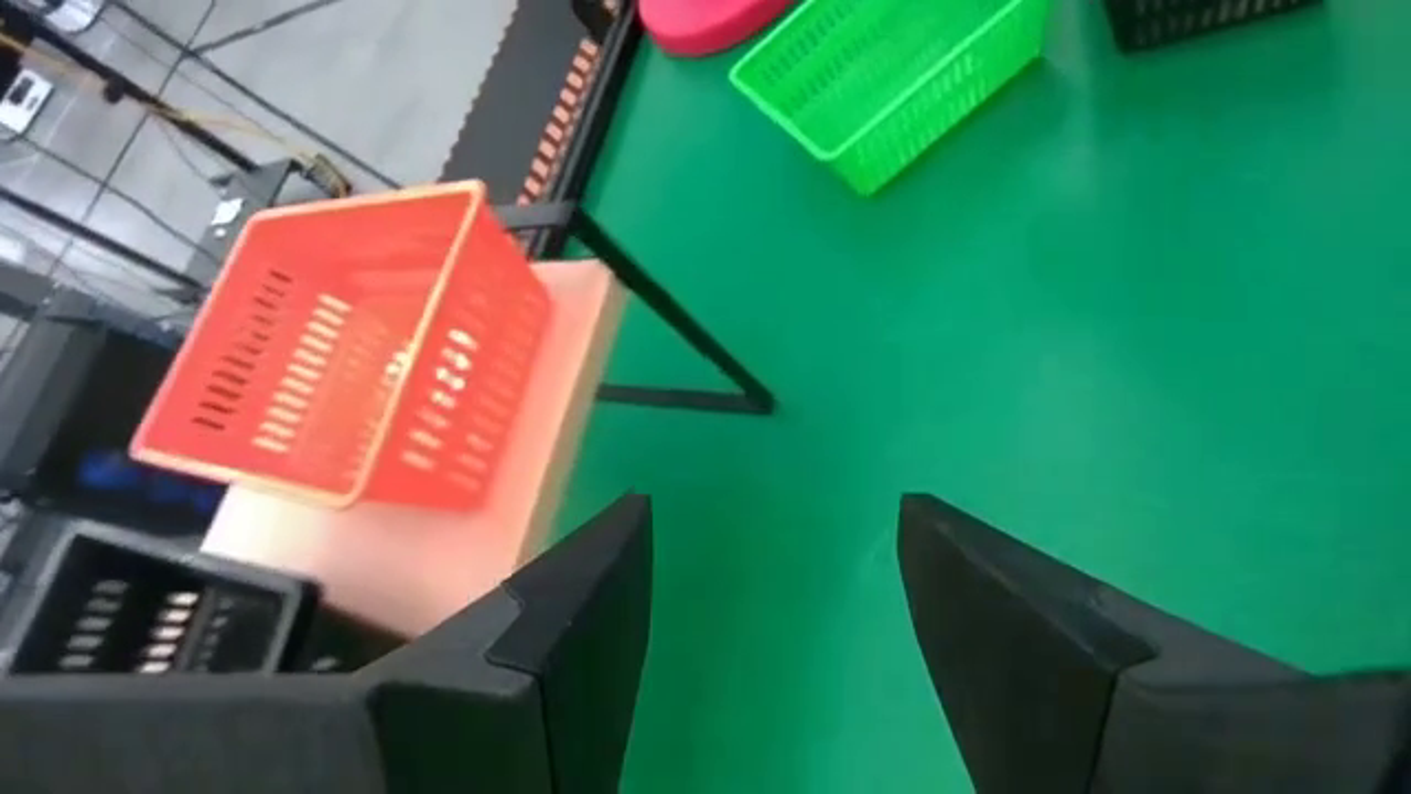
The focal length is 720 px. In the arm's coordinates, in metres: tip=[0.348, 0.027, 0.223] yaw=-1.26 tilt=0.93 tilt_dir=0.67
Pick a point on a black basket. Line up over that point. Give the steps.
Black basket: pixel (144, 607)
Going straight down, the gripper lands at: (984, 693)
Error right in the picture ≈ -0.297 m
Error up in the picture ≈ 0.030 m
Picture right, in the arm's axes = (cos(yaw), sin(yaw)) = (cos(-1.26), sin(-1.26)) = (0.306, -0.952)
Picture up, in the arm's axes = (-sin(yaw), cos(yaw)) = (0.952, 0.306)
Move = error right * picture right + error up * picture up = -0.297 * (0.306, -0.952) + 0.030 * (0.952, 0.306) = (-0.062, 0.292) m
Goal = tip + move = (0.348, 0.027) + (-0.062, 0.292) = (0.286, 0.319) m
Length of the move = sqrt((-0.062)^2 + 0.292^2) = 0.299 m
Already lined up (within 0.02 m)? 0.299 >= 0.02, so no
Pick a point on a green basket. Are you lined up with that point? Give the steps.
Green basket: pixel (869, 73)
Going straight down, the gripper lands at: (984, 693)
Error right in the picture ≈ -0.001 m
Error up in the picture ≈ 0.366 m
Picture right, in the arm's axes = (cos(yaw), sin(yaw)) = (cos(-1.26), sin(-1.26)) = (0.306, -0.952)
Picture up, in the arm's axes = (-sin(yaw), cos(yaw)) = (0.952, 0.306)
Move = error right * picture right + error up * picture up = -0.001 * (0.306, -0.952) + 0.366 * (0.952, 0.306) = (0.348, 0.113) m
Goal = tip + move = (0.348, 0.027) + (0.348, 0.113) = (0.696, 0.140) m
Length of the move = sqrt(0.348^2 + 0.113^2) = 0.366 m
Lined up (within 0.02 m)? 0.366 >= 0.02, so no
